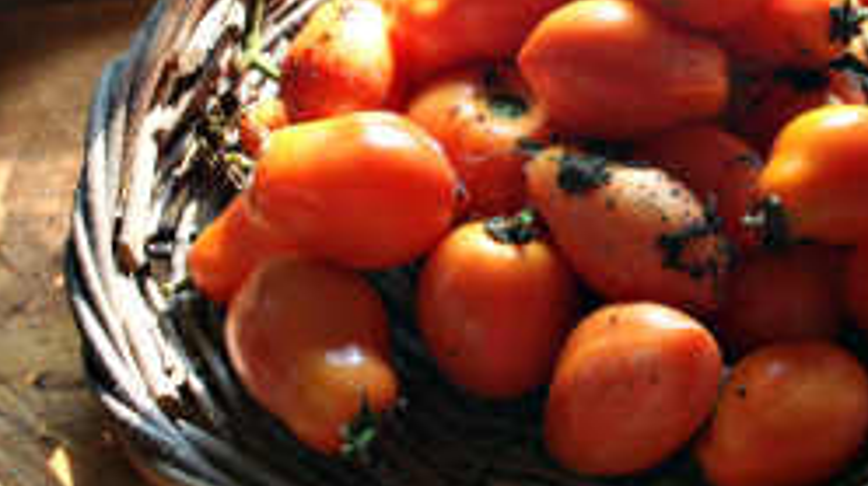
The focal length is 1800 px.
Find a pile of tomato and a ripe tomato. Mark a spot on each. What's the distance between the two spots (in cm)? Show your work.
Pile of tomato: pixel (645, 148), depth ≈ 62.9 cm
Ripe tomato: pixel (621, 71), depth ≈ 60.3 cm
Offset in the image plane ≈ 2.8 cm
Depth offset = 62.9 - 60.3 = 2.6 cm
Distance = sqrt(offset in the image plane^2 + depth offset^2) = sqrt(2.8^2 + 2.6^2) = 3.8 cm
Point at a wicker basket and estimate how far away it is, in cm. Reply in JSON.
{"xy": [477, 459], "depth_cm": 58.0}
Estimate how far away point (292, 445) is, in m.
0.565
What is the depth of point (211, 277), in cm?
60.0
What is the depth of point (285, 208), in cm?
56.9
